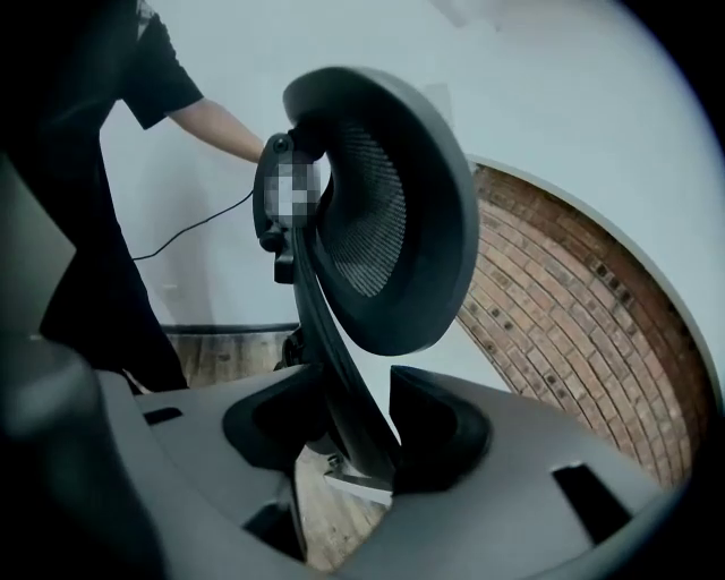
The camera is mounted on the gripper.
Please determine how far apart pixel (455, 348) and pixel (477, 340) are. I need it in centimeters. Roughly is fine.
Roughly 19 cm.
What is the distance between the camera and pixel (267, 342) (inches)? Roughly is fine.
Roughly 43 in.
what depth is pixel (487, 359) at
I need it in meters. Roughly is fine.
Roughly 0.62 m.
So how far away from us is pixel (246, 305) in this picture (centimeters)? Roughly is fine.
Roughly 94 cm.
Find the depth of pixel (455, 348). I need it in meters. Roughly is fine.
Roughly 0.60 m.
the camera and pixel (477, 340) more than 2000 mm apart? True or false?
False.
